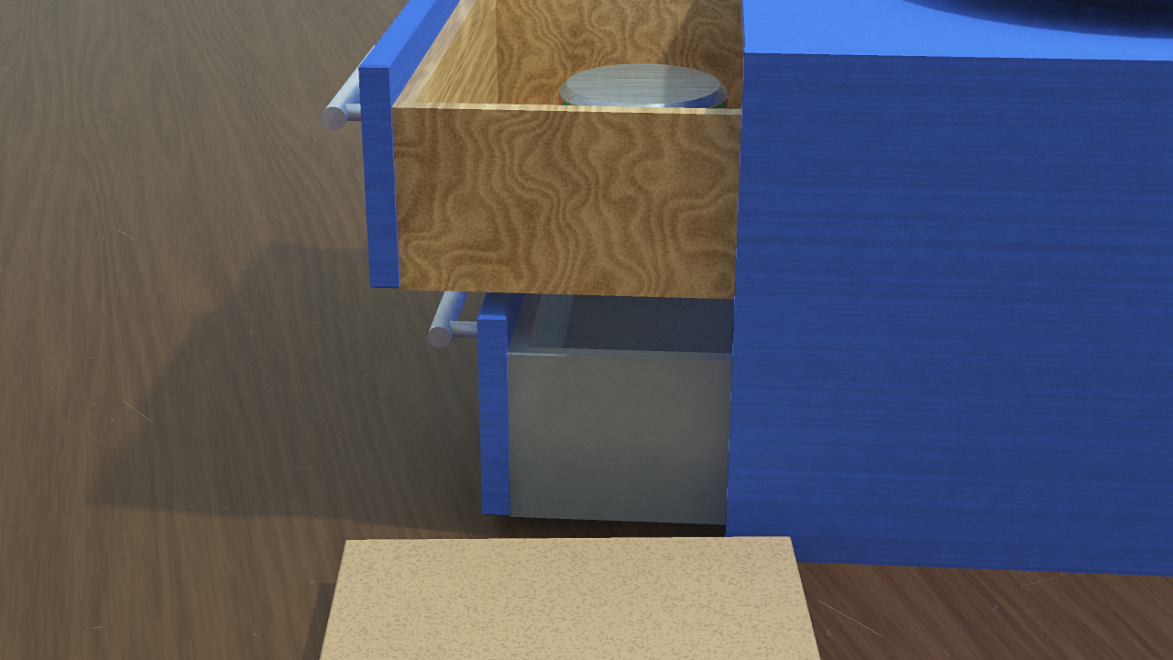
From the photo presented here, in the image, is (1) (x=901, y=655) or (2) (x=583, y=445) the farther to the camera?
(2) (x=583, y=445)

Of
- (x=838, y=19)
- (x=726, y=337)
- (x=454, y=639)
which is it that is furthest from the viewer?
(x=726, y=337)

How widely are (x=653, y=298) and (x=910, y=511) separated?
287 mm

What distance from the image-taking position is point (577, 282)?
69.5 cm

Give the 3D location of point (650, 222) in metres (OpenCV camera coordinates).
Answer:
(0.026, -0.043, 0.682)

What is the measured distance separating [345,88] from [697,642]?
31.5 centimetres

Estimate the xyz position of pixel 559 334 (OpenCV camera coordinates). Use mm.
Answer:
(-14, 2, 874)

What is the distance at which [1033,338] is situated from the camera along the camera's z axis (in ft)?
2.212

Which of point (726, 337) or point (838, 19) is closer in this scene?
point (838, 19)

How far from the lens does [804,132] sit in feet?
2.125

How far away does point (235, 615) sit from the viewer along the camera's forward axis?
684 millimetres

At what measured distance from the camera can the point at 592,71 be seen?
873 millimetres

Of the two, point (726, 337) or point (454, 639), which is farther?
point (726, 337)

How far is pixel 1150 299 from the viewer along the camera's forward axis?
2.179ft

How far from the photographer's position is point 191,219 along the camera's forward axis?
1116mm

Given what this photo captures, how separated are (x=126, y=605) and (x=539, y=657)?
18.5 cm

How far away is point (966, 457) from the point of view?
2.287 feet

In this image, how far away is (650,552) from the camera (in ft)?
2.256

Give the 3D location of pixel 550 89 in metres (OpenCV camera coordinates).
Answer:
(-0.020, -0.133, 0.940)

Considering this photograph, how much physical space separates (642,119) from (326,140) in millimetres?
651

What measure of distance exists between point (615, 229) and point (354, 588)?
0.175 meters

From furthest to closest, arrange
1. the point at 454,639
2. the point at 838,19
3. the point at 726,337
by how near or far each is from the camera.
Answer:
the point at 726,337
the point at 838,19
the point at 454,639
